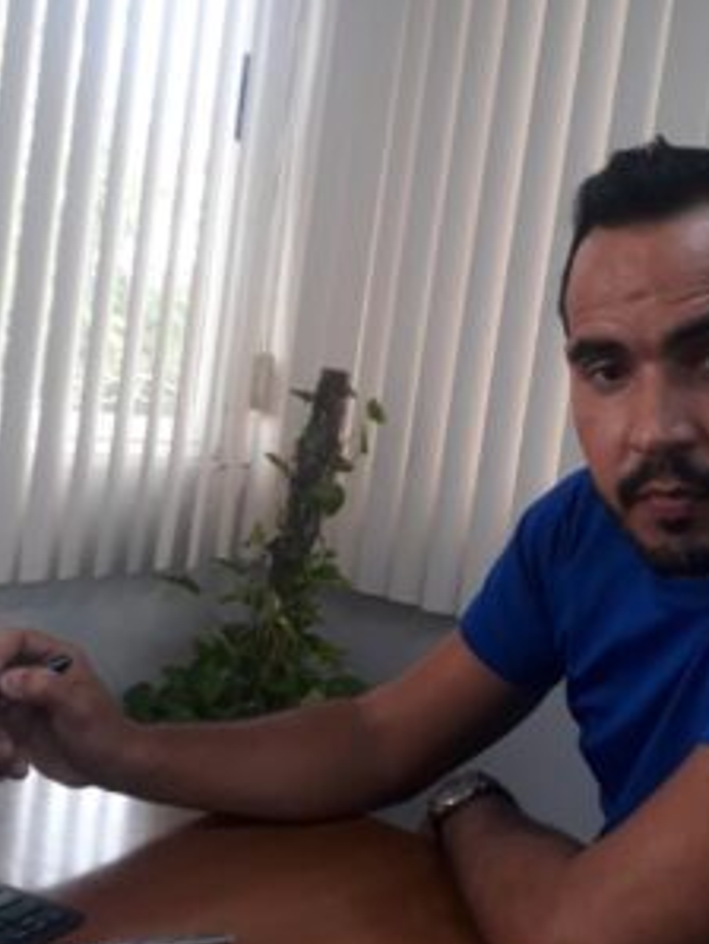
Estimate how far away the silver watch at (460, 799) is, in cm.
93.0
